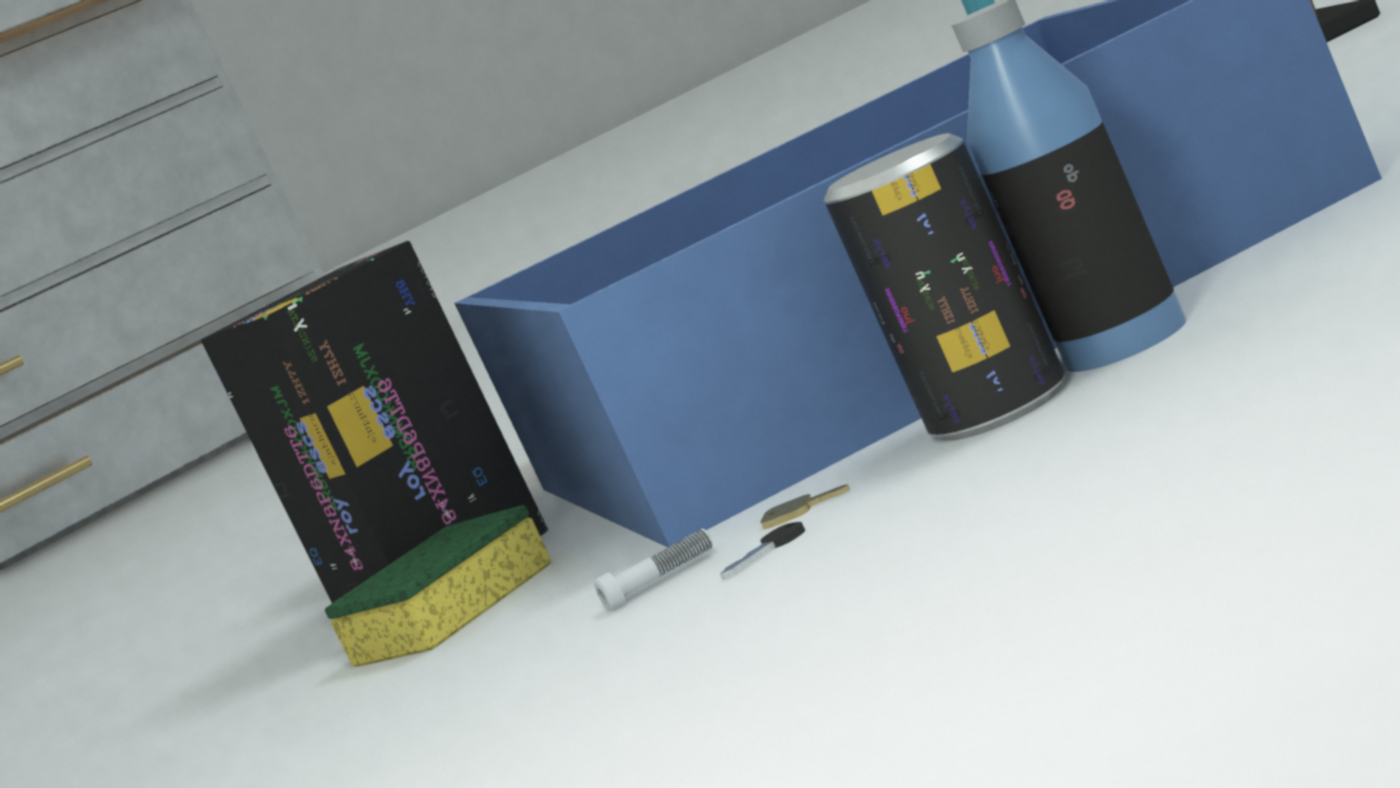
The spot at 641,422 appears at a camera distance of 108.0 cm.
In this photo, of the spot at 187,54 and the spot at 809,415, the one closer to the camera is the spot at 809,415.
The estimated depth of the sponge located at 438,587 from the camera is 111.3 cm.
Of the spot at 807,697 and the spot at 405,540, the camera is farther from the spot at 405,540.
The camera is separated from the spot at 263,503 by 186.9 cm.
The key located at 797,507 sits 103.9 cm from the camera.
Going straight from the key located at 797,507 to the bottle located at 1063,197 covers 17.8 cm.
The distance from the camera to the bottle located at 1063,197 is 103.4 cm.
